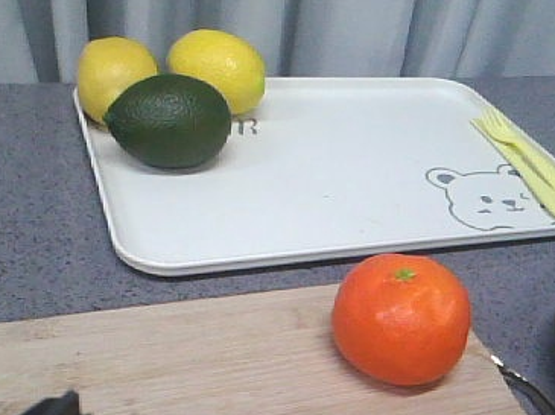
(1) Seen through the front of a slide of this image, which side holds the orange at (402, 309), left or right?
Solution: Right
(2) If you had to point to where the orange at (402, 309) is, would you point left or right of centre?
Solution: Right
